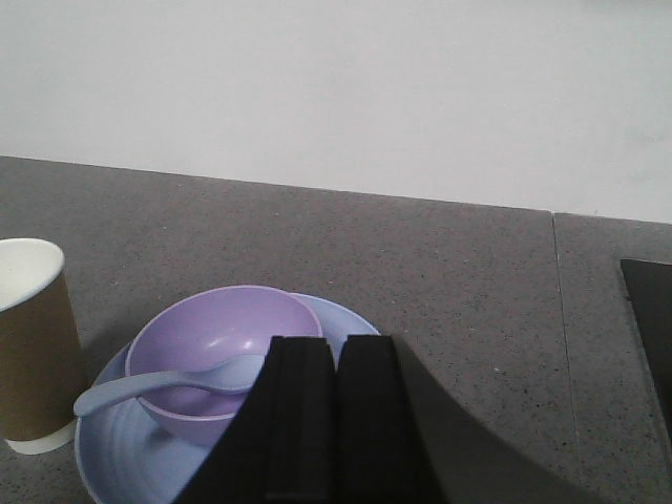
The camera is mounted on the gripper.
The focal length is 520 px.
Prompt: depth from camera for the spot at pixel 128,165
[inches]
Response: 32.2

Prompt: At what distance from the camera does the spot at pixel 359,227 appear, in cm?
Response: 62.9

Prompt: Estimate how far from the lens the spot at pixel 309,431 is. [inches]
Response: 3.2

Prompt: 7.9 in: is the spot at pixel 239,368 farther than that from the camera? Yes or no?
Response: Yes.

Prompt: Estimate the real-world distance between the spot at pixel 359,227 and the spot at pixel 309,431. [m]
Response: 0.550

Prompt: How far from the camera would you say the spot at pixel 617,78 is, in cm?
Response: 55.6

